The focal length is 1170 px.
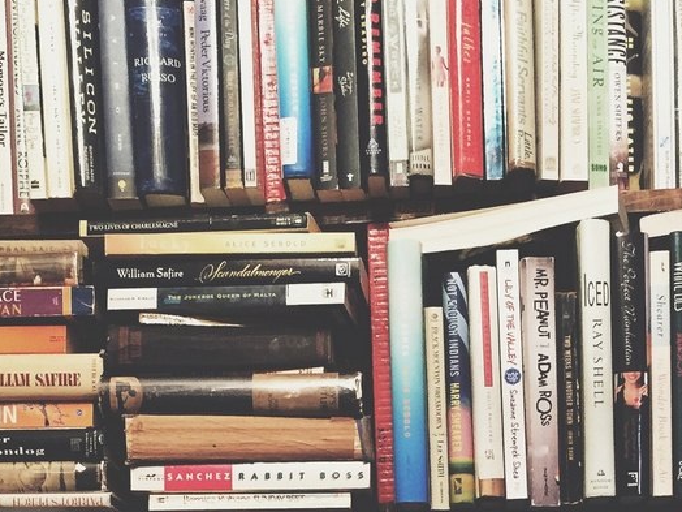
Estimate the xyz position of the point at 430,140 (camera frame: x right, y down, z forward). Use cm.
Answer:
(9, -12, 122)

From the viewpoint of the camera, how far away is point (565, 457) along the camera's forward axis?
1192 mm

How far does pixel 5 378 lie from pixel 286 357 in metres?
0.29

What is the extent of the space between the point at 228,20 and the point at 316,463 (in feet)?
1.54

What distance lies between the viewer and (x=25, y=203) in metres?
1.27

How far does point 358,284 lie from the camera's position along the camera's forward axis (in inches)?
48.3

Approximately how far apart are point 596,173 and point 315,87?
0.31 metres

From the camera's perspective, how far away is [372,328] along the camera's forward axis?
1232 millimetres

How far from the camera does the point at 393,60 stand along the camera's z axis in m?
1.22

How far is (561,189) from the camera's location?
125 centimetres

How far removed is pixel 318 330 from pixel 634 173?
37 centimetres

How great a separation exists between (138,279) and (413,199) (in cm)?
31

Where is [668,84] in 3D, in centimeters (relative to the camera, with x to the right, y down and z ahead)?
(34, -18, 123)

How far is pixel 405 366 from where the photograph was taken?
1213 mm

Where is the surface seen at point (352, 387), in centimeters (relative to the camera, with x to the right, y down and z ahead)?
(1, 13, 118)

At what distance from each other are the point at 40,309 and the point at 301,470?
1.03 ft

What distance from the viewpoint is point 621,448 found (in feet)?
3.86

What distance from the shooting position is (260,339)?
1.20 m
